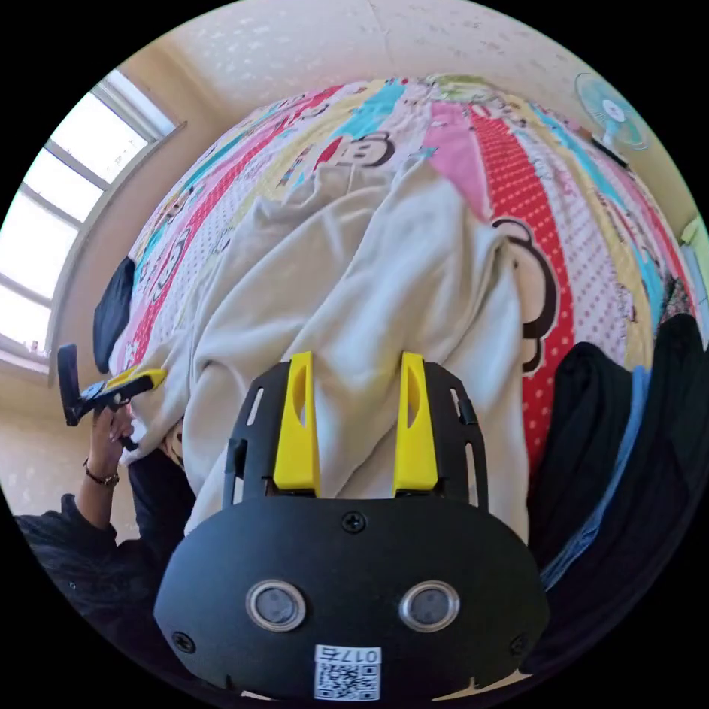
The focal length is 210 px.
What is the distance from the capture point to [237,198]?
0.37 meters

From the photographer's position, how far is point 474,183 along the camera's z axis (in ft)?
0.79

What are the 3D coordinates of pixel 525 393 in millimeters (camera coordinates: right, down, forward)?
(171, 38, 167)

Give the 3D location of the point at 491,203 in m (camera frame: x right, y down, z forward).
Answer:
(0.201, -0.224, 0.226)

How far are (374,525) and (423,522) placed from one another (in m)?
0.01

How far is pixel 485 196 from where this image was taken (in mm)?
231

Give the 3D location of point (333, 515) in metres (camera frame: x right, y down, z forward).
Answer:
(-0.005, 0.041, 0.045)

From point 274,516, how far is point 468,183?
0.43 meters

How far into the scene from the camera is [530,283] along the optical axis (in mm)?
190

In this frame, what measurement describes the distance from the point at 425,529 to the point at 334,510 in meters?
0.02

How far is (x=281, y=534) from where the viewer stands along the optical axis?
4.0 centimetres

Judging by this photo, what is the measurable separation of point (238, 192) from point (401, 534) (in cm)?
62.6

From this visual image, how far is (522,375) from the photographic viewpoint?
169 mm

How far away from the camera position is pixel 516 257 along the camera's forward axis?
0.20m

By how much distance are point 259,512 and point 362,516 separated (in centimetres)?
2.8

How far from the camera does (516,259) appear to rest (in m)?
0.20

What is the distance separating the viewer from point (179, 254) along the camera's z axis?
38.8cm
